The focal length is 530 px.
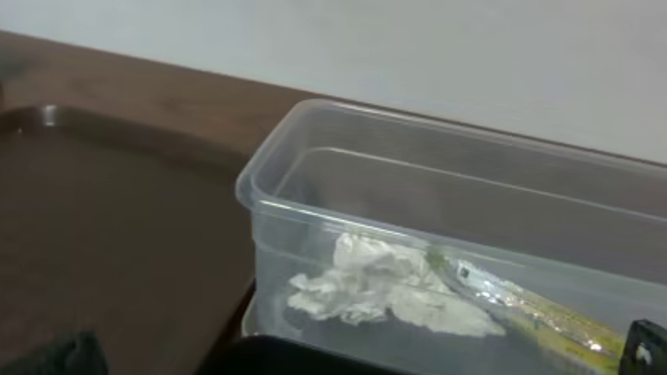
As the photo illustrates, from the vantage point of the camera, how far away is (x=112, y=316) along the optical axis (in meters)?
0.308

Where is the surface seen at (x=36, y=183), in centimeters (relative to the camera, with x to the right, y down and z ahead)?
(-22.9, -0.3, 41.1)

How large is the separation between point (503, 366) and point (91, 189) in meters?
0.321

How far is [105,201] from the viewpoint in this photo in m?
0.400

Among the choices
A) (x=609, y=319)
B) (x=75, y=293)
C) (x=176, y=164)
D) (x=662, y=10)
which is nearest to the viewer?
(x=609, y=319)

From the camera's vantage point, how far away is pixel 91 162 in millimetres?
443

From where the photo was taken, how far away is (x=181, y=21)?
634mm

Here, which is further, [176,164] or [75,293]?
[176,164]

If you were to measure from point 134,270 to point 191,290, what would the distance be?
4.1cm

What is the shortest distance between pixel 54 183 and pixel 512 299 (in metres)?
0.349

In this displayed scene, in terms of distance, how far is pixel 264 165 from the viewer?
0.903ft

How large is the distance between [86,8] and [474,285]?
62.0cm

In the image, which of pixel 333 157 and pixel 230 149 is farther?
pixel 230 149

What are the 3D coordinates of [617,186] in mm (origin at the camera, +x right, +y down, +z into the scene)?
(183, 0, 330)

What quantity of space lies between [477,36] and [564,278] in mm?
380

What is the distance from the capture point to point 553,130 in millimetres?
576

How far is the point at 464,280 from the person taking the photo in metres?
0.249

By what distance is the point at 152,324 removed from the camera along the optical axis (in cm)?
30.6

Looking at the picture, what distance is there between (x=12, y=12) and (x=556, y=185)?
2.316 feet

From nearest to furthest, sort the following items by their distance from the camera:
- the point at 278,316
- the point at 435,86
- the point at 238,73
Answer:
1. the point at 278,316
2. the point at 435,86
3. the point at 238,73

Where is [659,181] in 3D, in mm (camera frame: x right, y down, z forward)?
(206, -3, 321)

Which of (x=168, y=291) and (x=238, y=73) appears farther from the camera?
(x=238, y=73)

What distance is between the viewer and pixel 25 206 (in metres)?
0.386
